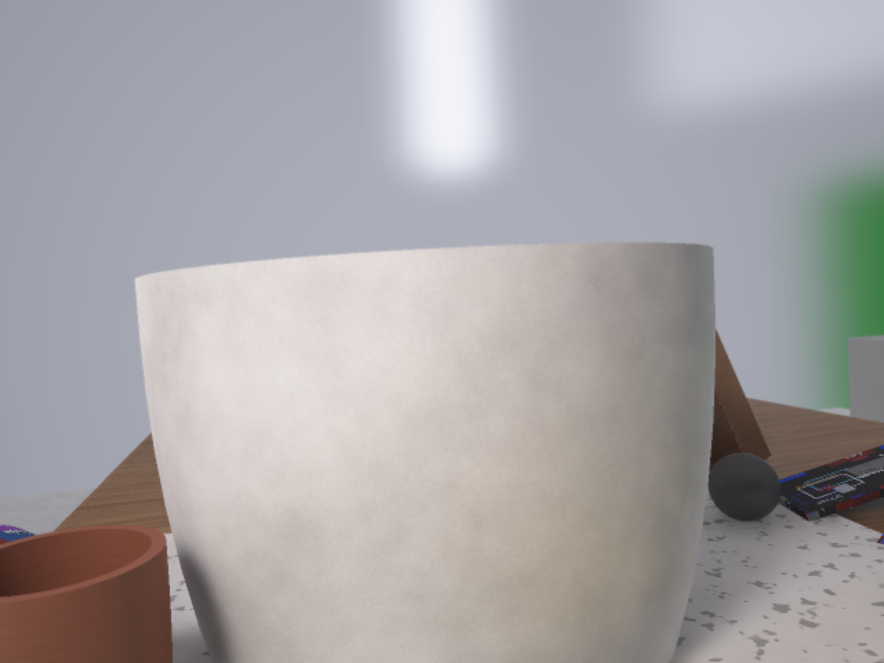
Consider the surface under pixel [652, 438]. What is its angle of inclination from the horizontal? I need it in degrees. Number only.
86
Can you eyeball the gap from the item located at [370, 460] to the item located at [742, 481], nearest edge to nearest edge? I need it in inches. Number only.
3.2
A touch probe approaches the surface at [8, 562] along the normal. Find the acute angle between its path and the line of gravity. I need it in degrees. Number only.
90
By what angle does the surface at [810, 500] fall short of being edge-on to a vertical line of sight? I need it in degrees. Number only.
74
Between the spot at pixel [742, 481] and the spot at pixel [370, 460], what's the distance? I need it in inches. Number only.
11.9
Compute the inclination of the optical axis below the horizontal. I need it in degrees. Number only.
3
